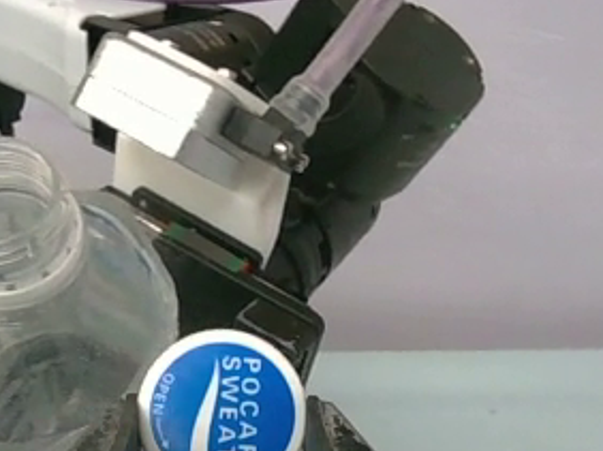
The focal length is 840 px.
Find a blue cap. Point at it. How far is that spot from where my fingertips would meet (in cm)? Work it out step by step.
Where the fingertips would meet: at (224, 416), depth ≈ 14.9 cm
Blue cap: at (219, 400), depth ≈ 13.8 cm
Forward = object depth - fingertip depth = 13.8 - 14.9 = -1.1 cm
Right of the fingertips ≈ -0.1 cm
Down from the fingertips ≈ -0.4 cm
Distance = sqrt(forward^2 + right^2 + down^2) = sqrt((-1.1)^2 + (-0.1)^2 + (-0.4)^2) = 1.2 cm
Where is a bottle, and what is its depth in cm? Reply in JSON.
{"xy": [20, 306], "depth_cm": 16.6}
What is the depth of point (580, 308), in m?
0.965
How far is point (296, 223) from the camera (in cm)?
31.6
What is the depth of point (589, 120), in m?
0.842
